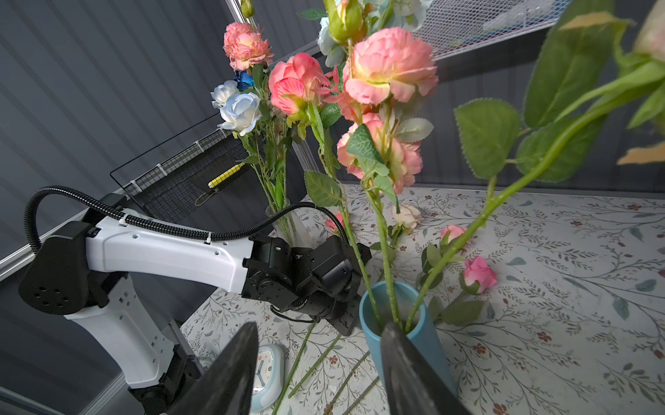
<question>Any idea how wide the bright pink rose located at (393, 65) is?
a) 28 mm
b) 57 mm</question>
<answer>b</answer>
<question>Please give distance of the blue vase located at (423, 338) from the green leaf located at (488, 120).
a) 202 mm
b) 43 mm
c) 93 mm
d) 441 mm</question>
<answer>a</answer>
